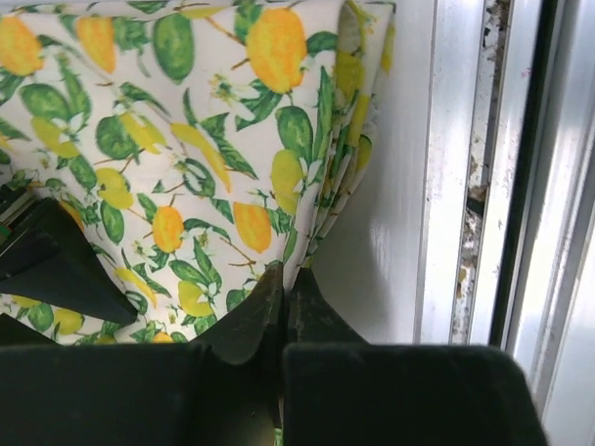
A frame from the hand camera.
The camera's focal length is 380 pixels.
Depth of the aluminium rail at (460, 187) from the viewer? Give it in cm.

15.3

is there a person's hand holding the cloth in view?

No, no hand is visible in the photo.

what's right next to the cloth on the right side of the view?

a white surface, then metal rails

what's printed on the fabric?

Yellow and green citrus-like fruits with green leaves on a white background.

